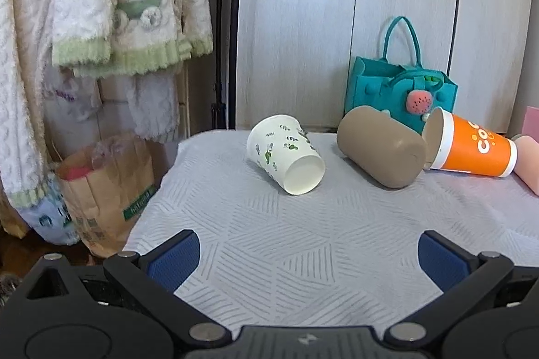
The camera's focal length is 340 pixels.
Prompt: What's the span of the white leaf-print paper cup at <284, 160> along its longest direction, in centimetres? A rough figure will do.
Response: I'd put the white leaf-print paper cup at <284, 160> at 10 centimetres.

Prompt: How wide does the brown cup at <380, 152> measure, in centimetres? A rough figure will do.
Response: Somewhere near 7 centimetres.

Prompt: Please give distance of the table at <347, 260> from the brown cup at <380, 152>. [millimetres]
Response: approx 145 millimetres

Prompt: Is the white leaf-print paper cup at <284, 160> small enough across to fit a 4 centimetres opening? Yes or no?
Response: no

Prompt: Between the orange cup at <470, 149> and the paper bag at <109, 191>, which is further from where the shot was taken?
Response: Looks like the paper bag.

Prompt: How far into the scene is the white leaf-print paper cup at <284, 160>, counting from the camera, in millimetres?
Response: The white leaf-print paper cup at <284, 160> sits about 353 millimetres away.

